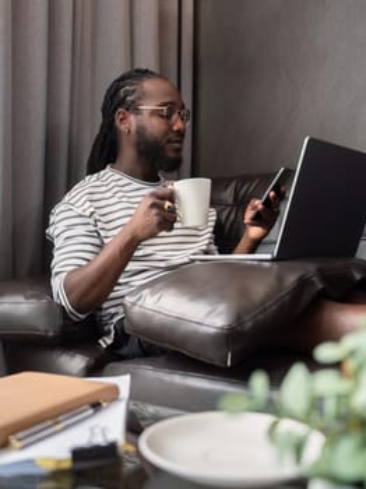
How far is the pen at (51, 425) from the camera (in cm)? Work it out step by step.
Edge pixels: (6, 446), (107, 403)
True size across the line of sight ≈ 12.1 cm
Apparent size = √((107 - 6)² + (446 - 403)²) = 110 px
Focal length ≈ 600 px
Distance from the camera = focal length × true size / apparent size = 600 × 12.1 / 110 = 66.0 cm
